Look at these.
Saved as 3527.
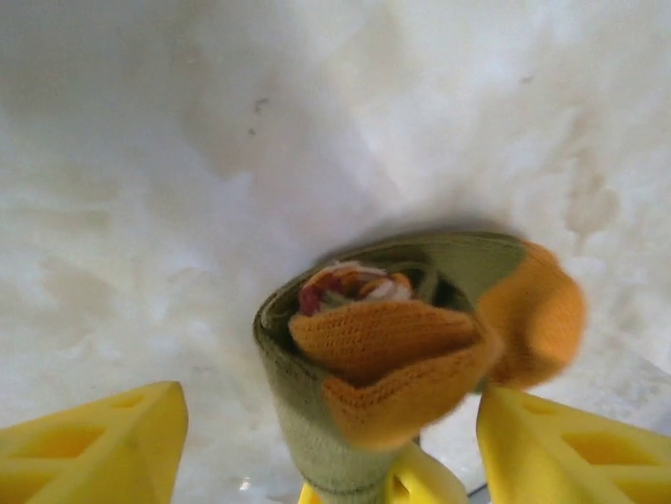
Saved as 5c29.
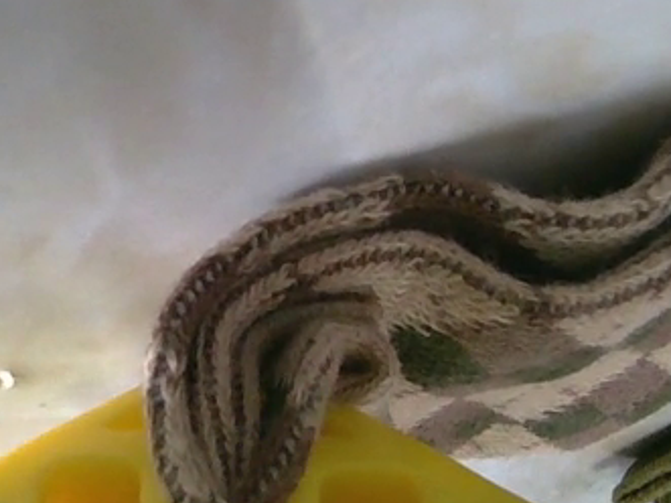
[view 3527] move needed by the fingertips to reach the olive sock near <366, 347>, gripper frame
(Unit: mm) right: 7, up: 16 and forward: 1
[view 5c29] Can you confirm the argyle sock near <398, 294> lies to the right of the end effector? yes
